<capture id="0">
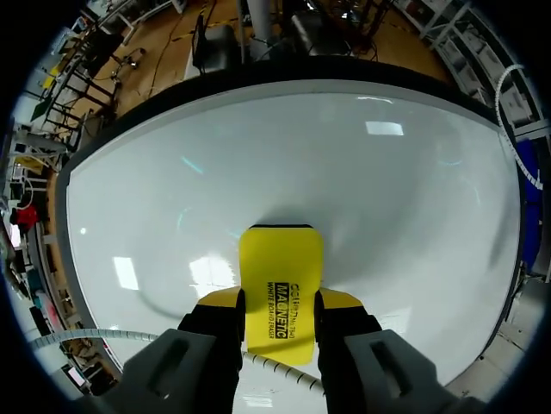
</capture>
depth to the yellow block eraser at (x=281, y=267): 0.10m
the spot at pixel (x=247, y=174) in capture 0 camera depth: 0.13m
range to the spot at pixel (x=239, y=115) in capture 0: 0.13m
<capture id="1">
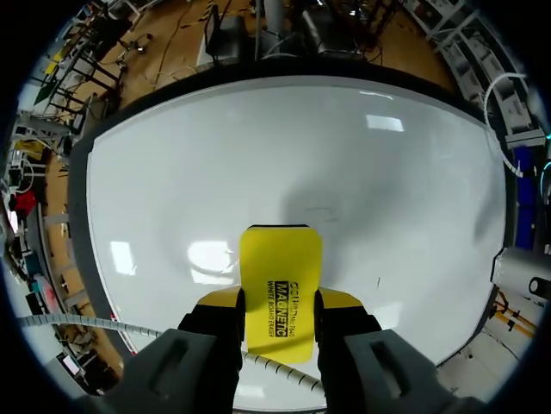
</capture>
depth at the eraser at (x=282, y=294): 0.11m
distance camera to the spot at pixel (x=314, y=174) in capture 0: 0.13m
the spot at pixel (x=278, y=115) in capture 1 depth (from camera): 0.17m
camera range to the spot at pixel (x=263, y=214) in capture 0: 0.13m
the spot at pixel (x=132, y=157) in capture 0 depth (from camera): 0.13m
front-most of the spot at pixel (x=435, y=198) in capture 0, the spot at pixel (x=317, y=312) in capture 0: the spot at pixel (x=317, y=312) in capture 0
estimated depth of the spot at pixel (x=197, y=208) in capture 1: 0.18m
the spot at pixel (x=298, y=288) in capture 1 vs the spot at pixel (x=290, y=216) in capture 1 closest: the spot at pixel (x=298, y=288) in capture 1
